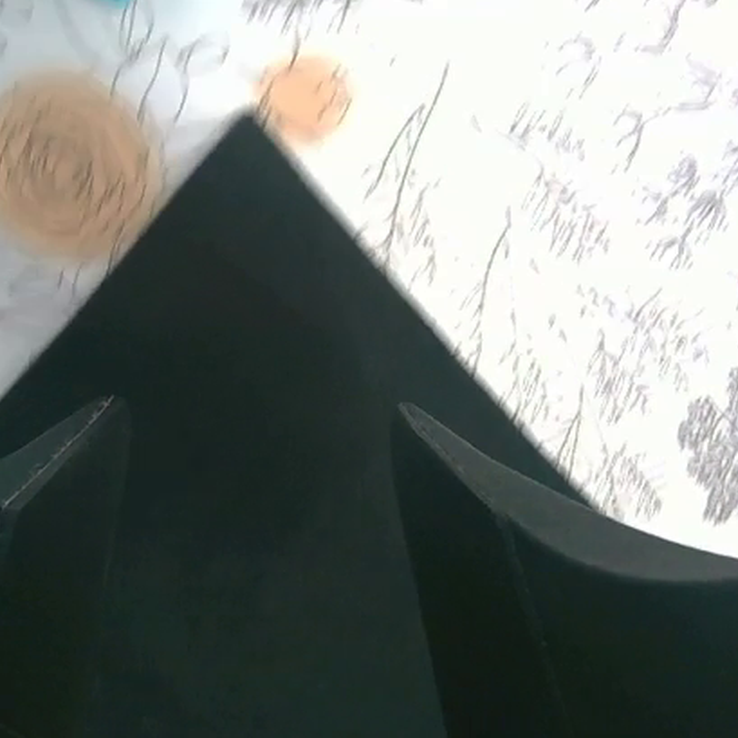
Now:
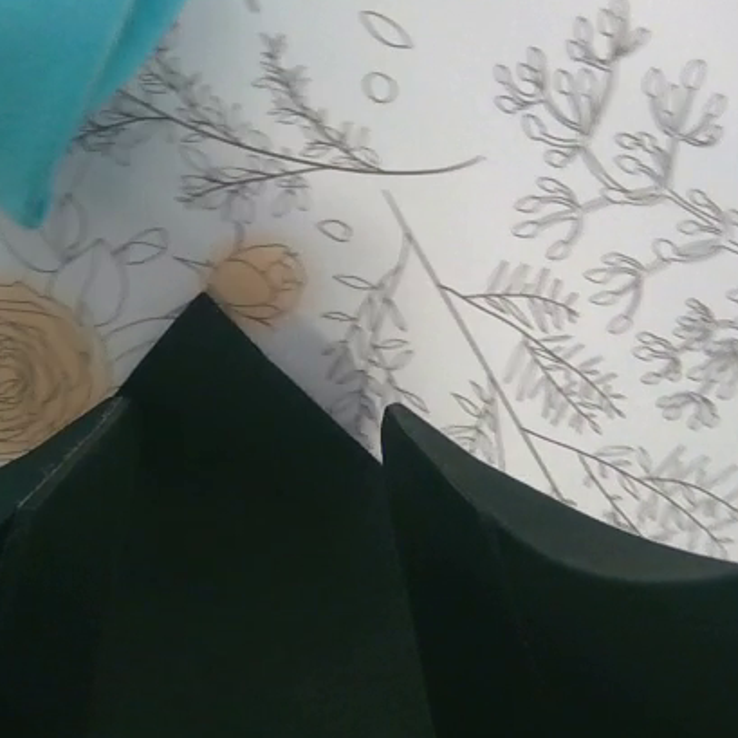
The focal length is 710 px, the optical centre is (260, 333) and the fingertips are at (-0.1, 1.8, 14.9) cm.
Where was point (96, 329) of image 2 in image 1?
[156, 128]
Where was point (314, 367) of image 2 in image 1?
[353, 184]
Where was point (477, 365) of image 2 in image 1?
[497, 197]
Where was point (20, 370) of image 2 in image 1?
[79, 167]
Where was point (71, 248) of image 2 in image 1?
[137, 42]
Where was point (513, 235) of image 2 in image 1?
[537, 76]
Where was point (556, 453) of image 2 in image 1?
[559, 283]
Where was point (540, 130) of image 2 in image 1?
out of view
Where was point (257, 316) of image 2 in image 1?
[306, 127]
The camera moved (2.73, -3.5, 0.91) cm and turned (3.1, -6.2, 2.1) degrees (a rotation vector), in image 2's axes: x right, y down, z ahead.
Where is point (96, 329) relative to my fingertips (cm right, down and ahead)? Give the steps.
In image 1: (156, 128)
Lens distortion: small
Without the rotation = (156, 128) rotated by (-3.1, 6.2, -2.1) degrees = (228, 173)
Shift in y = 173 - 329 = -156 px
Pixels from centre = 173 - 333 = -160 px
Depth = (focal length * move down - pixels from centre * move ahead) / shift = (710 * (-3.5) - (-160) * 0.91) / (-156) = (-2485 - (-145.6)) / (-156) = -2339.4 / (-156) = 15.0 cm
Right of the camera = (x - centre x) * depth / focal length = (96 - 260) * 15.0 / 710 = -3.5 cm
Down from the camera = (y - centre y) * depth / focal length = (329 - 333) * 15.0 / 710 = -0.1 cm
Offset = (right, down, depth) - fingertips = (-3.5, -0.1, 15.0) - (-0.1, 1.8, 14.9) = (-3.4, -1.9, 0.1) cm
Is that point where the fingertips would close? maybe
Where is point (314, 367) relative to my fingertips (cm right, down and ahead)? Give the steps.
In image 1: (353, 184)
Lens distortion: small
Without the rotation = (353, 184) rotated by (-3.1, 6.2, -2.1) degrees = (426, 216)
Shift in y = 216 - 367 = -151 px
Pixels from centre = 216 - 333 = -117 px
Depth = (focal length * move down - pixels from centre * move ahead) / shift = (710 * (-3.5) - (-117) * 0.91) / (-151) = (-2485 - (-106.47)) / (-151) = -2378.53 / (-151) = 15.8 cm
Right of the camera = (x - centre x) * depth / focal length = (314 - 260) * 15.8 / 710 = 1.2 cm
Down from the camera = (y - centre y) * depth / focal length = (367 - 333) * 15.8 / 710 = 0.8 cm
Offset = (right, down, depth) - fingertips = (1.2, 0.8, 15.8) - (-0.1, 1.8, 14.9) = (1.3, -1.0, 0.9) cm
Is that point where the fingertips would close? maybe
